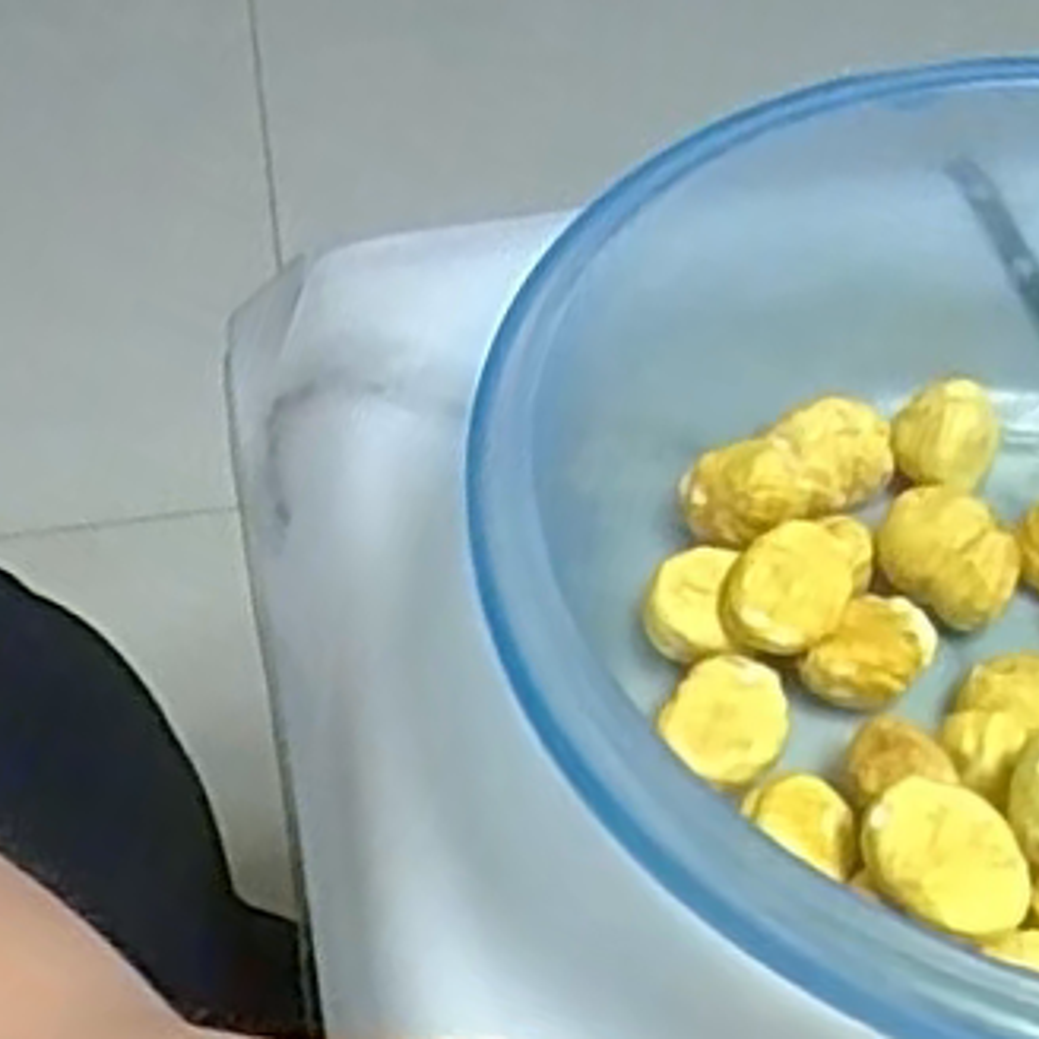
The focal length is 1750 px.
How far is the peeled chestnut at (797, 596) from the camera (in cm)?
34.5
